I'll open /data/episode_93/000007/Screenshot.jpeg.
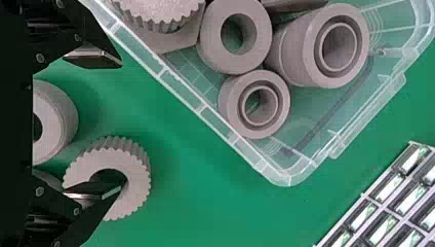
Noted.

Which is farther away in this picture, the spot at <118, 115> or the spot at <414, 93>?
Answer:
the spot at <414, 93>
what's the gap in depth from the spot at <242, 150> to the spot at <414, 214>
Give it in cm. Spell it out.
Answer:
eighteen centimetres
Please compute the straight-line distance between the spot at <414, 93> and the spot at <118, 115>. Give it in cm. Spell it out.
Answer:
fifty-eight centimetres
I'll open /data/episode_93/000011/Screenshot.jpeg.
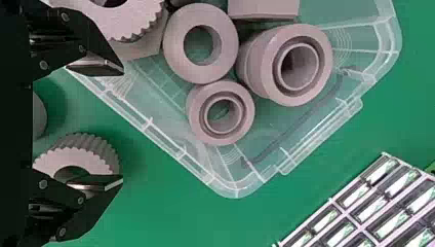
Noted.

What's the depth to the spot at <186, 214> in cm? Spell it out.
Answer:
forty-four centimetres
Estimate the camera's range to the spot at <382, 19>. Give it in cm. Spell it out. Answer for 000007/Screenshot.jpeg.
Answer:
twenty-nine centimetres
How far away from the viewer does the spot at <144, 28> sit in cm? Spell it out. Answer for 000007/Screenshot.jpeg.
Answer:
twenty-four centimetres
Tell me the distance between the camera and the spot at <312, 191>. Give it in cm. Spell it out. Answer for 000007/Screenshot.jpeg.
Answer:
forty-six centimetres
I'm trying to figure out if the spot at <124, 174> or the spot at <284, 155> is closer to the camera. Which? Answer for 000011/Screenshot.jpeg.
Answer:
the spot at <284, 155>
